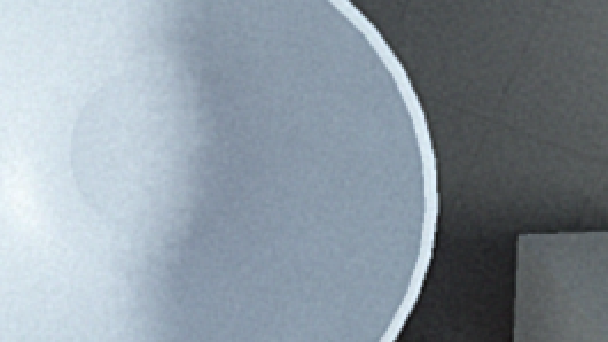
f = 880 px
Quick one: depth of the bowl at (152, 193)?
27.7 centimeters
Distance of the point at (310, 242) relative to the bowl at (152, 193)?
5.2 centimeters
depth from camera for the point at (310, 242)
27.5 centimeters
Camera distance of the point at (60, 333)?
26.7 centimeters
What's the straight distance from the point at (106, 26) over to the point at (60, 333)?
9.4 centimeters
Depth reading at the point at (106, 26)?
25.4 centimeters
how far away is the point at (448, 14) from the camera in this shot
27.3 centimeters
